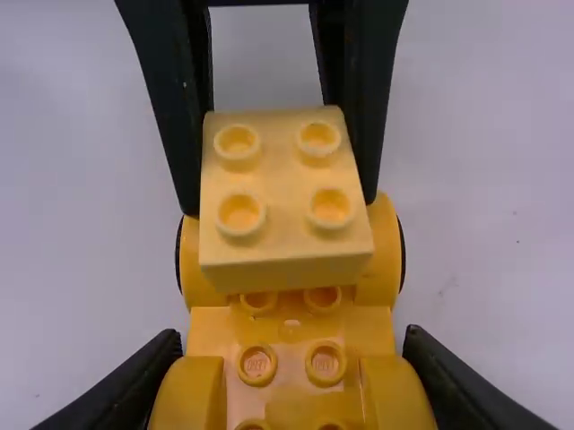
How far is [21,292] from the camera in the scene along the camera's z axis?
0.116 metres

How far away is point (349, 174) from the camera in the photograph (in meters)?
0.073

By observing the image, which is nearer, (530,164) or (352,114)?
(352,114)

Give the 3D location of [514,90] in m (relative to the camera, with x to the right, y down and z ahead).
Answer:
(0.105, -0.060, 0.162)

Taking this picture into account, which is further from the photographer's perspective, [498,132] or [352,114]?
[498,132]

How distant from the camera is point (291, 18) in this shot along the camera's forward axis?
196 millimetres

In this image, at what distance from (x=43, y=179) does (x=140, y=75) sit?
0.069 metres

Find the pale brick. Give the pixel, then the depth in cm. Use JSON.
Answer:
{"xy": [285, 193], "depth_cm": 7.2}

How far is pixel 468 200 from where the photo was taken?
0.131 m

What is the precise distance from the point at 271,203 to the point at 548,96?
0.524 ft

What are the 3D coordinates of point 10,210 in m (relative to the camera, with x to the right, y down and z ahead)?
(-0.106, -0.003, 0.133)

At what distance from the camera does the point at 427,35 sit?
185 mm

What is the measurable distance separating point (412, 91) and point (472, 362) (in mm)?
118

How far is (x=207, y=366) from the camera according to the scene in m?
0.077

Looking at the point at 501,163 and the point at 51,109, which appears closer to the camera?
the point at 501,163

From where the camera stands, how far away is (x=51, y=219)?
131mm

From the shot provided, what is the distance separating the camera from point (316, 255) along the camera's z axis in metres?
0.066

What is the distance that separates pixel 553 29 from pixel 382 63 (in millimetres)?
180
